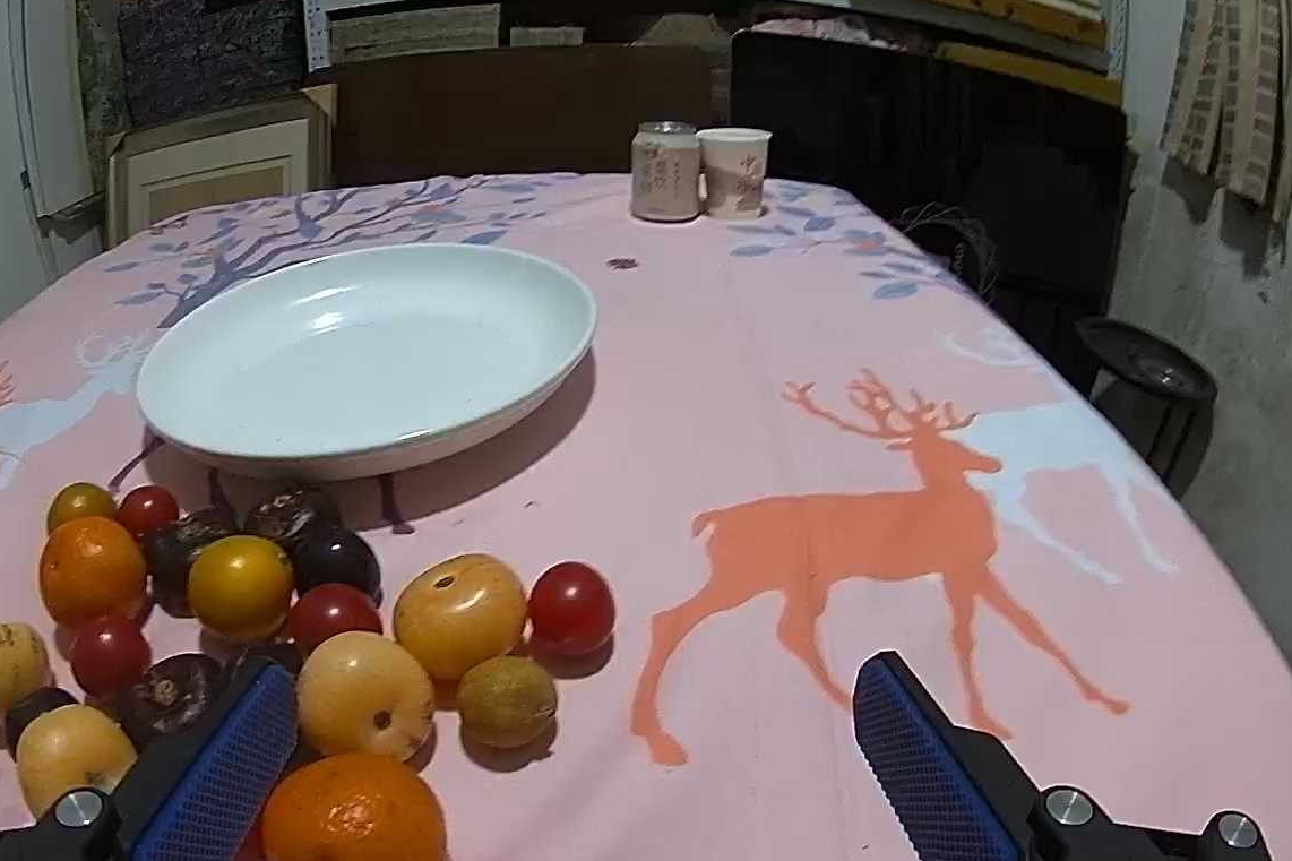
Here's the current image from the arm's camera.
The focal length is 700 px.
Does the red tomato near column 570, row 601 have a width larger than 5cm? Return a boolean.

false

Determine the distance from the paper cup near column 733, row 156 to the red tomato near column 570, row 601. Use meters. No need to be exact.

0.53m

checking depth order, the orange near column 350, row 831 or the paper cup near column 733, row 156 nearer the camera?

the orange

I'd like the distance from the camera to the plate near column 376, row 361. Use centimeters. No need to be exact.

39cm

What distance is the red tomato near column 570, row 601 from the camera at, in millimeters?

215mm

